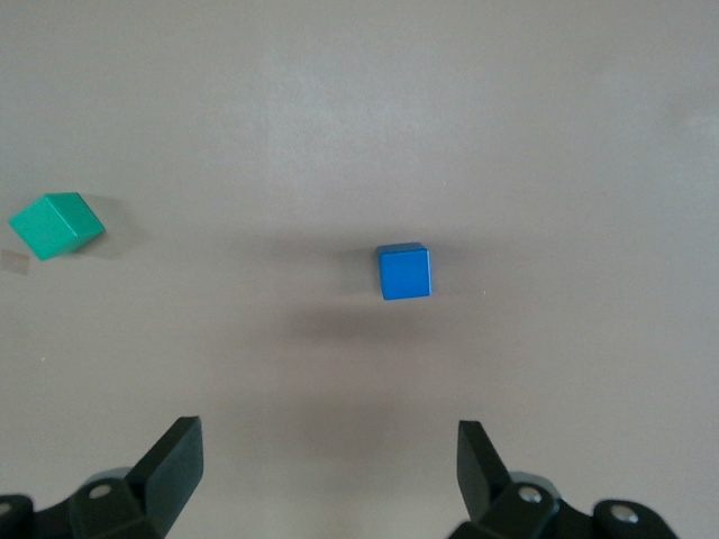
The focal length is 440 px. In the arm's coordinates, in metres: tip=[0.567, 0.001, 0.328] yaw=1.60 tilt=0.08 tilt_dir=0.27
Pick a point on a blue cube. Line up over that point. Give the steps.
Blue cube: pixel (406, 275)
Spot straight below the gripper: (344, 268)
Error right in the image ≈ 0.063 m
Error up in the image ≈ 0.001 m
Image right, in the arm's axes = (cos(yaw), sin(yaw)) = (cos(1.60), sin(1.60)) = (-0.029, 1.000)
Image up, in the arm's axes = (-sin(yaw), cos(yaw)) = (-1.000, -0.029)
Move = error right × image right + error up × image up = 0.063 × (-0.029, 1.000) + 0.001 × (-1.000, -0.029) = (-0.003, 0.063) m
Target = tip + move = (0.567, 0.001) + (-0.003, 0.063) = (0.564, 0.064) m
Distance to move = √((-0.003)² + 0.063²) = 0.063 m
Lined up before the move (within 0.02 m)? 0.063 ≥ 0.02, so no
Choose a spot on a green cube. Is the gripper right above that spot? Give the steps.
Green cube: pixel (58, 224)
Spot straight below the gripper: (344, 268)
Error right in the image ≈ -0.277 m
Error up in the image ≈ 0.059 m
Image right, in the arm's axes = (cos(yaw), sin(yaw)) = (cos(1.60), sin(1.60)) = (-0.029, 1.000)
Image up, in the arm's axes = (-sin(yaw), cos(yaw)) = (-1.000, -0.029)
Move = error right × image right + error up × image up = -0.277 × (-0.029, 1.000) + 0.059 × (-1.000, -0.029) = (-0.051, -0.279) m
Target = tip + move = (0.567, 0.001) + (-0.051, -0.279) = (0.516, -0.278) m
Distance to move = √((-0.051)² + (-0.279)²) = 0.284 m
Lined up (within 0.02 m)? 0.284 ≥ 0.02, so no
